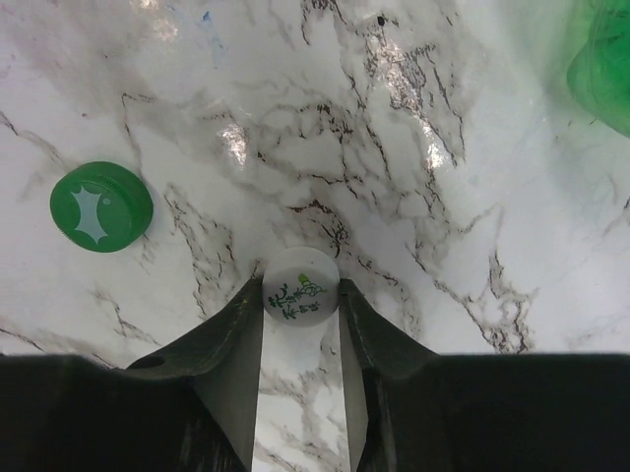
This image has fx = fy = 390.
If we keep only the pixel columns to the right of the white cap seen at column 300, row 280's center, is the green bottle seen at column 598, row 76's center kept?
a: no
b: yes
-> b
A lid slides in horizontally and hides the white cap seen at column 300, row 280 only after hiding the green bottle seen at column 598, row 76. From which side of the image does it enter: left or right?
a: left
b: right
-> b
